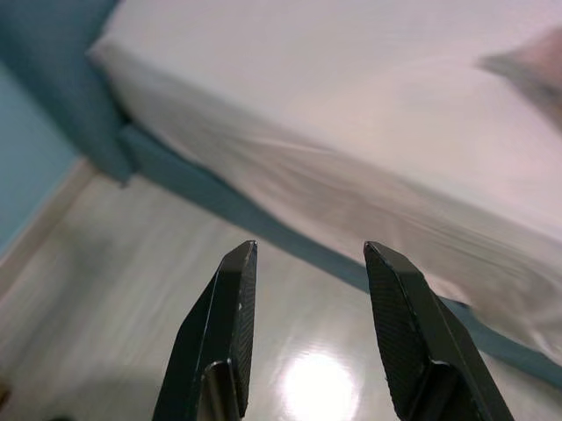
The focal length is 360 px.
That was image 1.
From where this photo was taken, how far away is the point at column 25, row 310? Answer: About 81 centimeters
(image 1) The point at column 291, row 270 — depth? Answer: About 83 centimeters
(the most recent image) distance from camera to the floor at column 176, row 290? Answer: About 81 centimeters
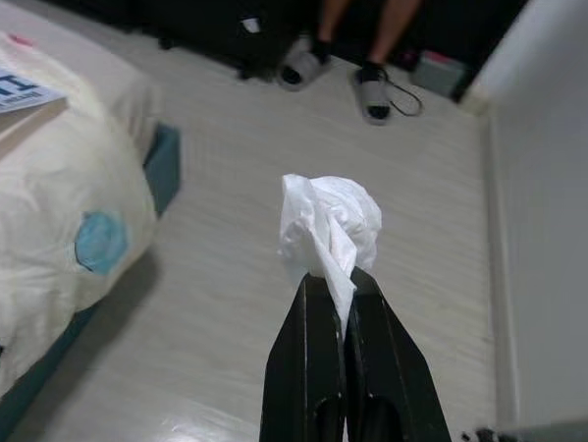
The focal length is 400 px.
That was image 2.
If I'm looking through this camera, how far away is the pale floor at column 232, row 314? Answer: About 87 centimeters
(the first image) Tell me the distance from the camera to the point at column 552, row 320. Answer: About 49 centimeters
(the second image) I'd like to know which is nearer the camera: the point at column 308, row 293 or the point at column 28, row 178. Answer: The point at column 308, row 293
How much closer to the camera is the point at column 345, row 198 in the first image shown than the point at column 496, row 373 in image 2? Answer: 42 centimeters
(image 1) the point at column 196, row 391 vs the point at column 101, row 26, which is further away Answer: The point at column 101, row 26
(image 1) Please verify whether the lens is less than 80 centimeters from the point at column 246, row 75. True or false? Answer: True
